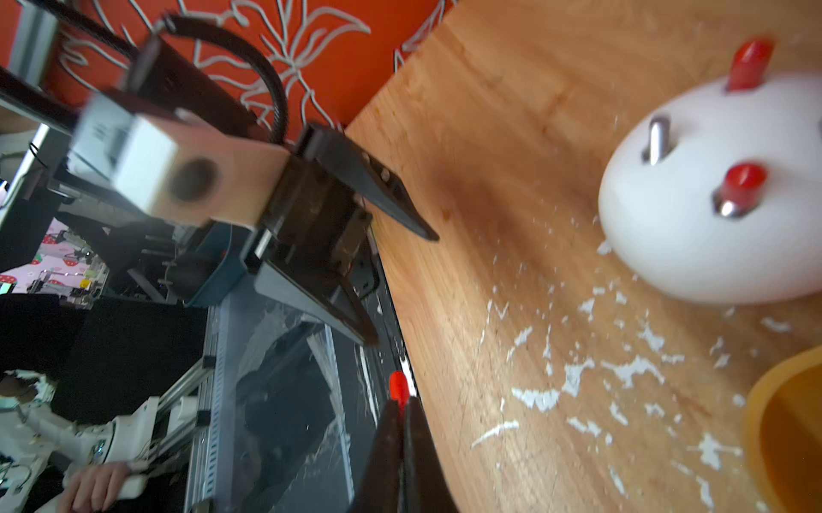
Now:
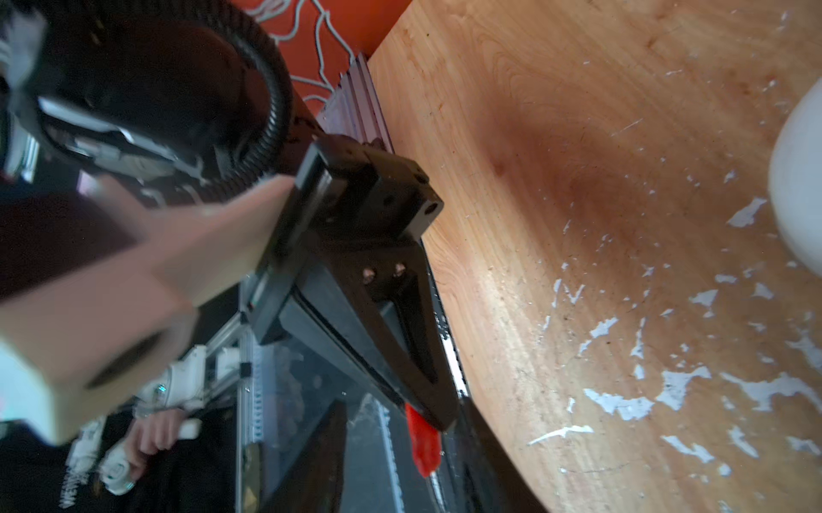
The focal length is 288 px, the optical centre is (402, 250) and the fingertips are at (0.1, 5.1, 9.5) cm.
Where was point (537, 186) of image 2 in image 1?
[473, 228]
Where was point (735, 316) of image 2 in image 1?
[606, 318]
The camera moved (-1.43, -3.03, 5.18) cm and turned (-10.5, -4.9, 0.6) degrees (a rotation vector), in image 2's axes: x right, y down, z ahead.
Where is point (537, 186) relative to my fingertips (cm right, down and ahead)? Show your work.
In image 1: (473, 228)
Lens distortion: small
Without the rotation = (473, 228) rotated by (10.5, 4.9, -0.6) degrees = (502, 171)
Parallax in x = 502 - 537 = -35 px
Pixels from centre = 502 - 402 = 100 px
Depth = (focal length * move right - pixels from centre * move ahead) / parallax = (288 * (-1.43) - 100 * 5.18) / (-35) = (-411.84 - 518) / (-35) = -929.84 / (-35) = 26.6 cm
Right of the camera: about 12.5 cm
Down from the camera: about -5.5 cm
From the fingertips = (right, down, depth) - fingertips = (12.5, -5.5, 26.6) - (0.1, 5.1, 9.5) = (12.4, -10.6, 17.1) cm
Between the fingers? no
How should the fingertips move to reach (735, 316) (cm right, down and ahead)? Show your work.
In image 1: (606, 318)
Lens distortion: small
Without the rotation = (606, 318) rotated by (10.5, 4.9, -0.6) degrees = (640, 264)
Parallax in x = 640 - 735 = -95 px
Pixels from centre = 640 - 402 = 238 px
Depth = (focal length * move right - pixels from centre * move ahead) / parallax = (288 * (-1.43) - 238 * 5.18) / (-95) = (-411.84 - 1232.84) / (-95) = -1644.68 / (-95) = 17.3 cm
Right of the camera: about 20.1 cm
Down from the camera: about 3.8 cm
From the fingertips = (right, down, depth) - fingertips = (20.1, 3.8, 17.3) - (0.1, 5.1, 9.5) = (20.0, -1.3, 7.8) cm
Between the fingers? no
